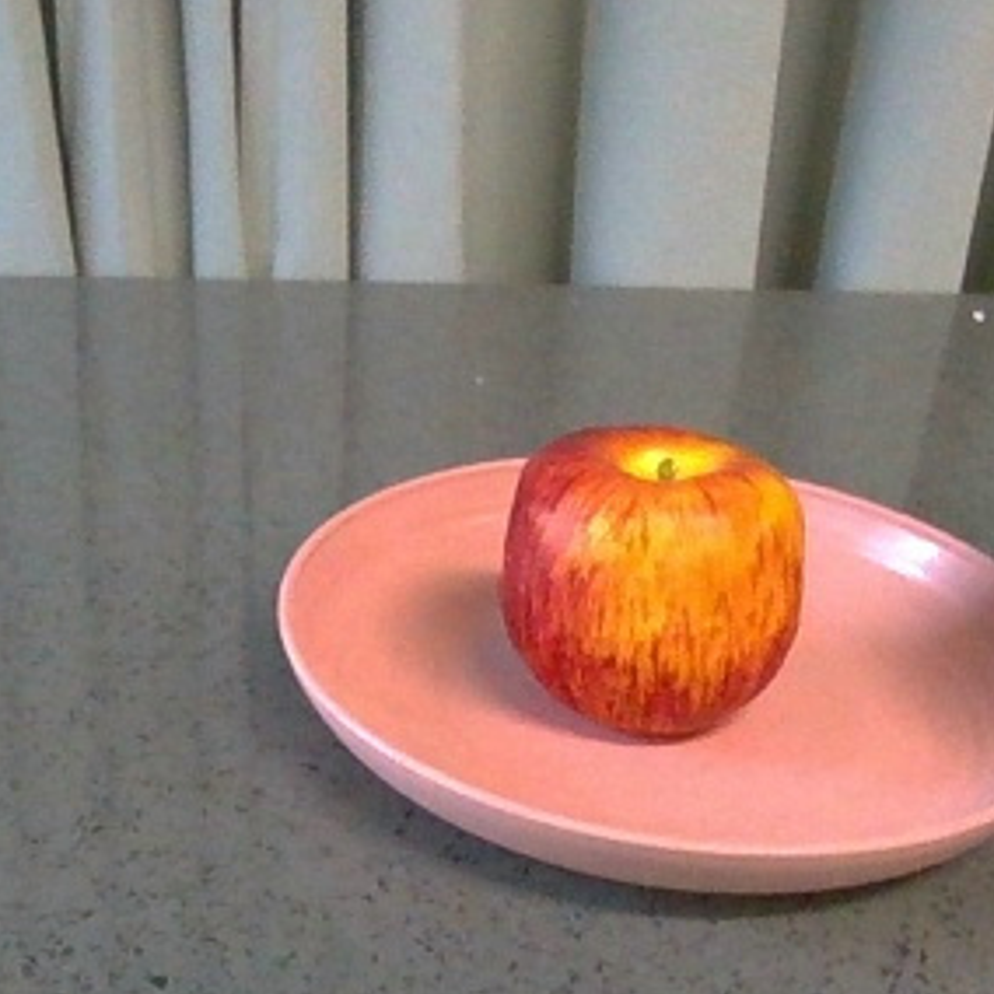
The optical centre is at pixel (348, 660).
Q: Assuming the axes x right, y up, z backward, what is the location of the apple in m relative to the camera?
A: (0.066, 0.017, -0.299)
